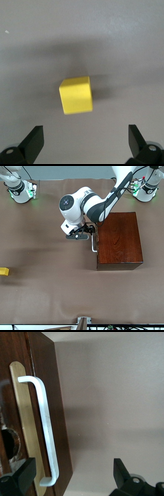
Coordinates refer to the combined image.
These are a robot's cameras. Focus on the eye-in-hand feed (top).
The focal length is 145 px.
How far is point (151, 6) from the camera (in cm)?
24.7
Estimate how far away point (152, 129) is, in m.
0.308
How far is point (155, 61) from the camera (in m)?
0.272
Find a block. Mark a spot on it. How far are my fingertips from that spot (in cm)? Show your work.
Where the fingertips would meet: pixel (85, 127), depth ≈ 16.4 cm
Block: pixel (76, 94), depth ≈ 23.6 cm
Ahead = object depth − fingertip depth = 23.6 − 16.4 = 7.2 cm
Right of the fingertips ≈ -2.0 cm
Down from the fingertips ≈ -2.7 cm
Distance = √(ahead² + right² + down²) = √(7.2² + (-2.0)² + (-2.7)²) = 7.9 cm
